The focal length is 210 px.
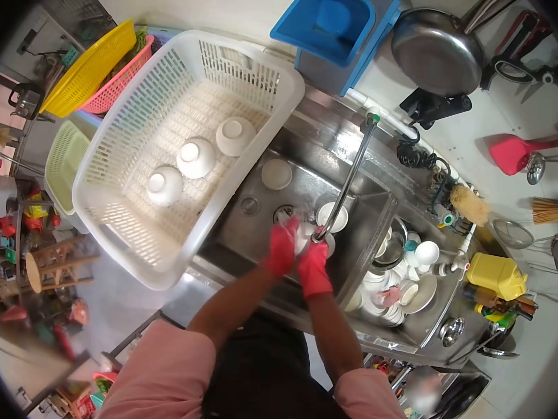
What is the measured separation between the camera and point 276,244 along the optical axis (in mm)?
552

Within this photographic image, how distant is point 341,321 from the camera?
1.303ft

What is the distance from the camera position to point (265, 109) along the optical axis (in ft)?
1.817

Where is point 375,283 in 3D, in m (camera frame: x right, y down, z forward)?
(0.396, 0.304, 0.781)

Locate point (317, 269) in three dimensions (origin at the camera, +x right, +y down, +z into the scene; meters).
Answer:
(0.087, 0.138, 0.472)

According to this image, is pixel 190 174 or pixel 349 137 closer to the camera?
pixel 190 174

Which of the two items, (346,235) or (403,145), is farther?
(346,235)

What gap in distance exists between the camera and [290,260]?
53.0cm

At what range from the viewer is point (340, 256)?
2.353ft

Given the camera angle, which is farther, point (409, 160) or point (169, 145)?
point (169, 145)

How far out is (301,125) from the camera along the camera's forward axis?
0.676 metres

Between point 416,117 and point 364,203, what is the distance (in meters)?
0.517

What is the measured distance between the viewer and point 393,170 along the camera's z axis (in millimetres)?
600

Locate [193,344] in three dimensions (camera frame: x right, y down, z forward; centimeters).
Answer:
(-12.5, 19.1, 24.3)

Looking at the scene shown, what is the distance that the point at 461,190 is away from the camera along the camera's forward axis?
0.414 meters

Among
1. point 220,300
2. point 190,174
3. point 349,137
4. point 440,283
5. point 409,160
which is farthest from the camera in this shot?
point 440,283

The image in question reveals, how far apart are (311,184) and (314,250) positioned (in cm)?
40.4

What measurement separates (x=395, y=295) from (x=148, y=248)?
918mm

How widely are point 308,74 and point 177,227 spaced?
514mm

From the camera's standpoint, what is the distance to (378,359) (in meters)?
1.102

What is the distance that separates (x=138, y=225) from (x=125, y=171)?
0.200 meters

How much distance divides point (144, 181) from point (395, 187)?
0.784 m

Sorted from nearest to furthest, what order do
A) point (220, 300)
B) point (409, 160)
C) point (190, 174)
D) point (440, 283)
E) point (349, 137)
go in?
point (220, 300), point (409, 160), point (190, 174), point (349, 137), point (440, 283)
